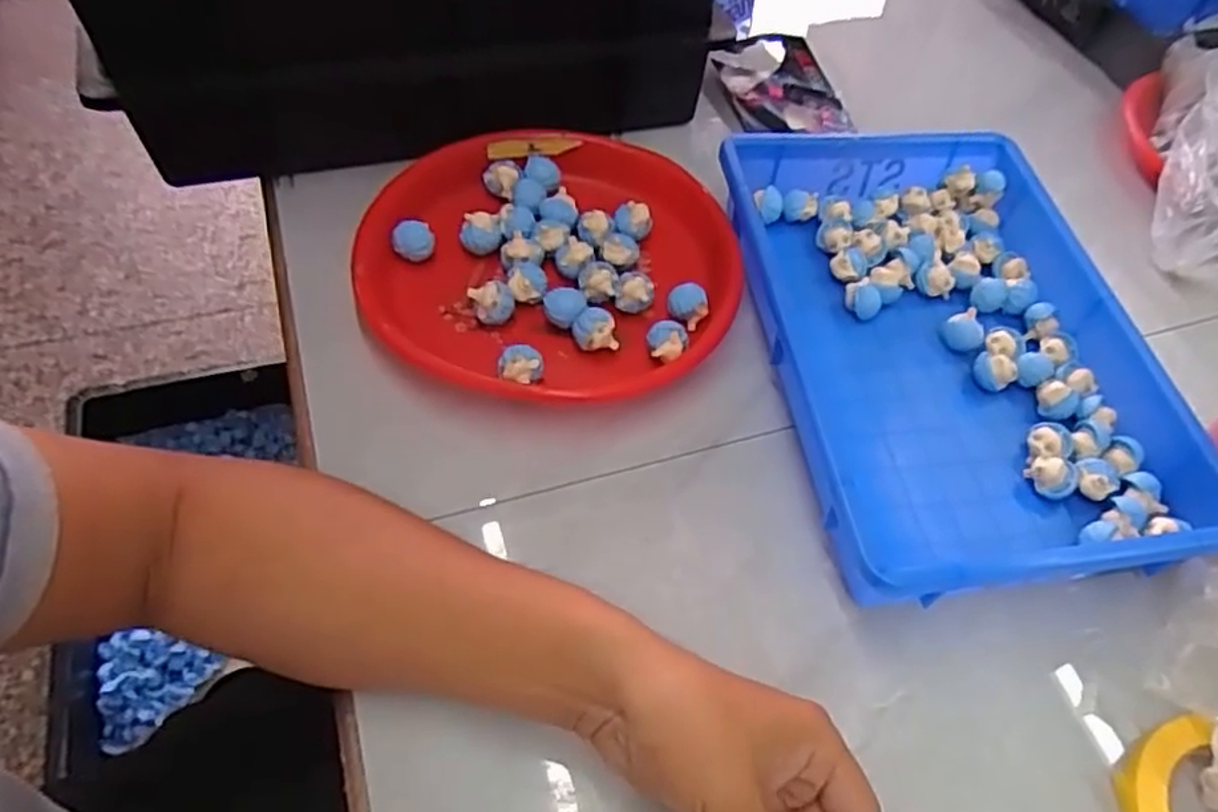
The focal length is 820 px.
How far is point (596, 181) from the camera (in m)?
0.550
